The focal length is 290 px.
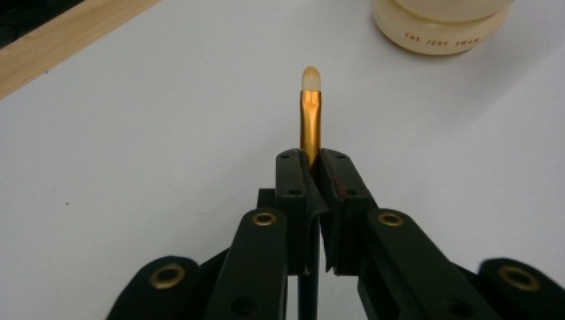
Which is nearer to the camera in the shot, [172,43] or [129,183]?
[129,183]

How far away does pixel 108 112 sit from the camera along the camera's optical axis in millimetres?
242

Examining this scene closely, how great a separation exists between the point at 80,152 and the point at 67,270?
89 mm

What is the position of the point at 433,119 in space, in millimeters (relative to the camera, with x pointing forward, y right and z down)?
(215, 113, -31)

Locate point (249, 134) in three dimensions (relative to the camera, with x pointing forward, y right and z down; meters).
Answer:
(0.223, -0.025, -0.020)

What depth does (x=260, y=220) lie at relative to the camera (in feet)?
0.241

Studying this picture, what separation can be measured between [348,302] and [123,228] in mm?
159

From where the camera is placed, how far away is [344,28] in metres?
0.256

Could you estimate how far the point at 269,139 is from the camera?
22.0 centimetres

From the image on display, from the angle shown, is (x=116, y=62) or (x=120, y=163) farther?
(x=116, y=62)

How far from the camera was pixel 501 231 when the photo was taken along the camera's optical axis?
182 mm

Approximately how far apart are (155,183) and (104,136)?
0.065 meters

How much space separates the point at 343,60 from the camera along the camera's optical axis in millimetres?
243

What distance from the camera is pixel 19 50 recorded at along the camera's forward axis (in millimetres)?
310

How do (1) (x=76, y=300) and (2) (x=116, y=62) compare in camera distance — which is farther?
(2) (x=116, y=62)

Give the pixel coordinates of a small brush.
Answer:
[309,123]

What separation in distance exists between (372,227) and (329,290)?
12.4 centimetres

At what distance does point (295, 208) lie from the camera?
0.257 feet
